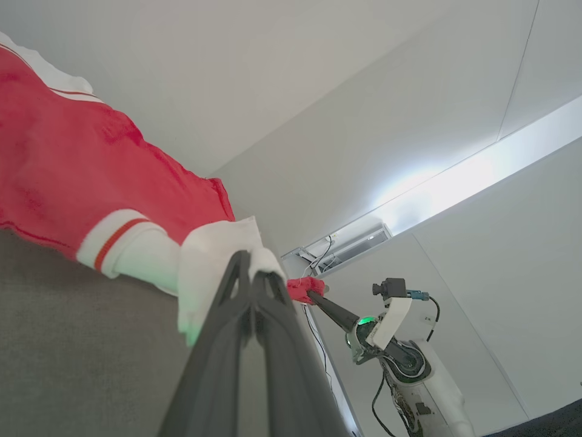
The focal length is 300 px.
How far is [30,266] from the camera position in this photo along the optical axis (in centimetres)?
17.6

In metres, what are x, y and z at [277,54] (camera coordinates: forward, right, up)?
(0.632, -0.029, 0.357)

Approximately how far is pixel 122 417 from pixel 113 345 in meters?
0.050

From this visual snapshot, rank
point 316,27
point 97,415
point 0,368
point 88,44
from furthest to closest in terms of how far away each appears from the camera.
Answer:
point 316,27, point 88,44, point 97,415, point 0,368

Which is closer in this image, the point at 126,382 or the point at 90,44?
the point at 126,382

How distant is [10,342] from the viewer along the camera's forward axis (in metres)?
0.150

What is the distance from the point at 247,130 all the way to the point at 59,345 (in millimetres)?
673

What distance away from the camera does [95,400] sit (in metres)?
0.184

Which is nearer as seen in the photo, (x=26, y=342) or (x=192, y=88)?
(x=26, y=342)

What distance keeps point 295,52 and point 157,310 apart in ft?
1.981

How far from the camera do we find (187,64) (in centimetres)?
56.9

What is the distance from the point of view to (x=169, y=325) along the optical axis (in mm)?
271

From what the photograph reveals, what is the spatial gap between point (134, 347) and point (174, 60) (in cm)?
53.9

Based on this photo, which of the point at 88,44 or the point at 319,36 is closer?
the point at 88,44

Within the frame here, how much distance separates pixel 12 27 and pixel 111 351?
52.6 cm

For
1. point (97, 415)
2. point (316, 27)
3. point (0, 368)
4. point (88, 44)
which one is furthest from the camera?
point (316, 27)

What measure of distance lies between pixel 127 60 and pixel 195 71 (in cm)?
13.4

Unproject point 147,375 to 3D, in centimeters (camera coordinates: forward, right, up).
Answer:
(22.8, -11.5, -12.6)

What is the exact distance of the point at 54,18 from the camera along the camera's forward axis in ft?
1.328

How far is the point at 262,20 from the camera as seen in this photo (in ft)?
1.838

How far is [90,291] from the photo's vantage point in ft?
0.687

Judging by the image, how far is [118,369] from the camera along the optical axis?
0.207 m

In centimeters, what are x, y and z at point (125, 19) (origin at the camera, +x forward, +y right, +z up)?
(45.5, -27.8, 33.8)
